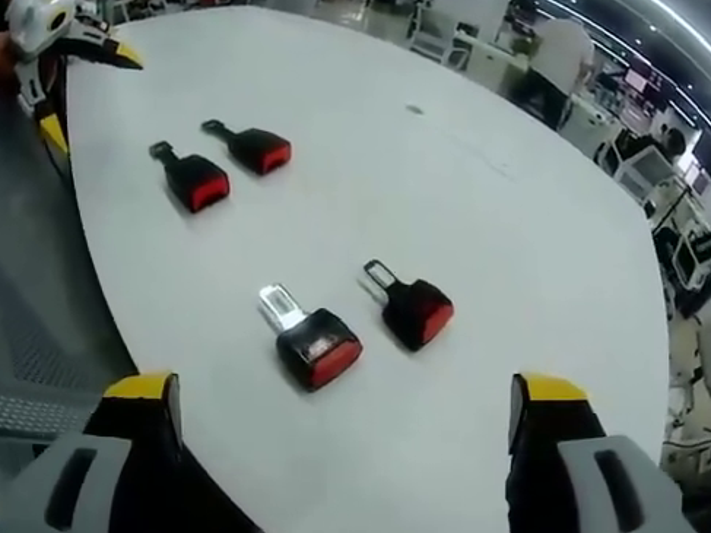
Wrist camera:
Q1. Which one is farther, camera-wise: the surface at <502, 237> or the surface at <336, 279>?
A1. surface at <502, 237>

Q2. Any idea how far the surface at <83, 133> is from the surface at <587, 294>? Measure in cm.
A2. 88.9

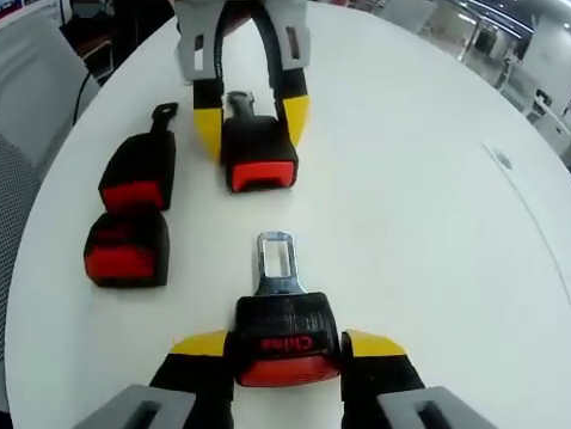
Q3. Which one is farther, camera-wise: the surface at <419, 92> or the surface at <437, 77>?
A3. surface at <437, 77>

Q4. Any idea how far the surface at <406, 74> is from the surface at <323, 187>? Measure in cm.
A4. 40.5

